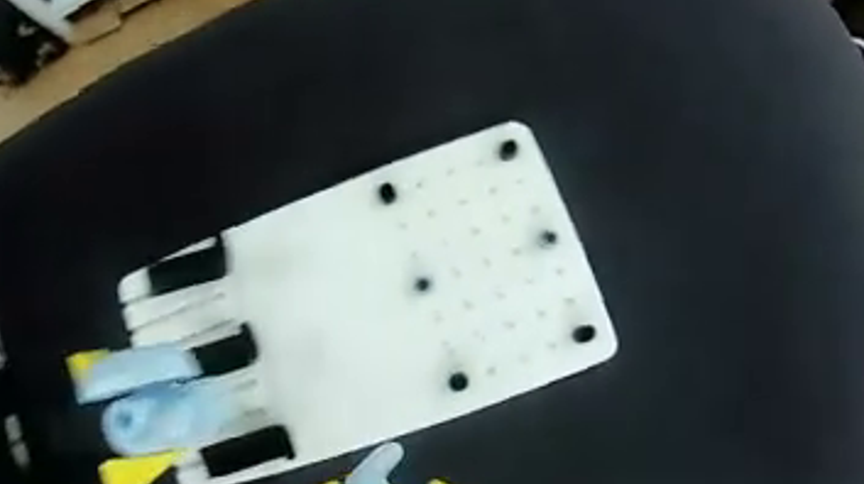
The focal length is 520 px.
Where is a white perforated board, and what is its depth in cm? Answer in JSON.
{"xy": [373, 301], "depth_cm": 31.2}
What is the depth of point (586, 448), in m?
0.297
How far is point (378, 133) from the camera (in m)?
0.327
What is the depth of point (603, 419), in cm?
29.8
